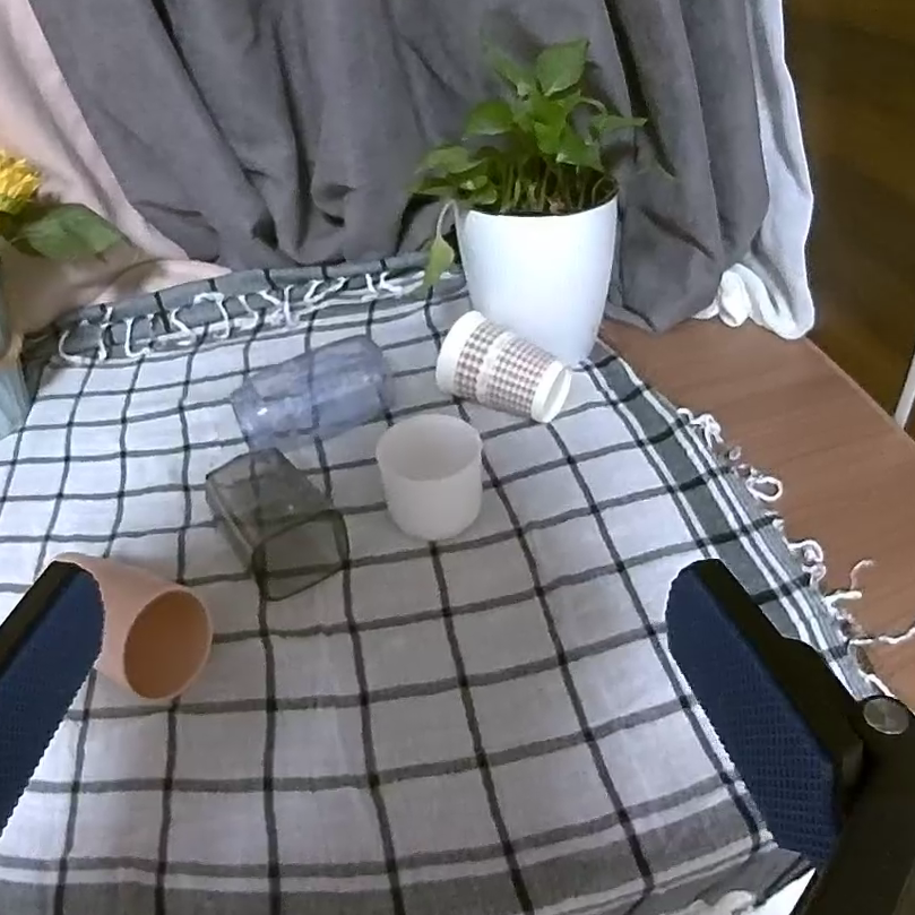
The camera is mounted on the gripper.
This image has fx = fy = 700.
Prompt: How wide is the white cup where the fingers would close on it? I need it in cm. A rough figure will do. Reply in plain English.
Response: About 7 cm across.

Prompt: how far away is the white cup from the camera in this shot
I need it in cm. A rough figure will do. Reply in plain English.
Response: Somewhere near 43 cm.

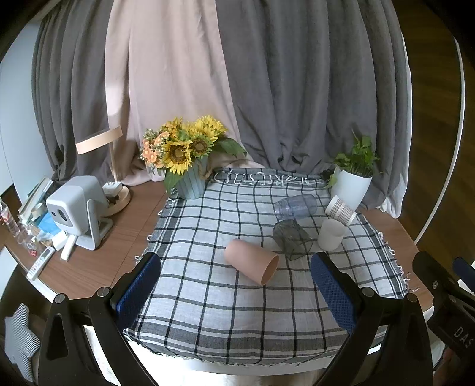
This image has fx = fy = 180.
Prompt: How wide is the pink cup where the fingers would close on it? I need it in cm. A rough figure will do. Reply in plain English.
Response: About 7 cm across.

Prompt: how far away is the pink cup from the camera in this shot
I need it in cm. A rough figure will do. Reply in plain English.
Response: Somewhere near 34 cm.

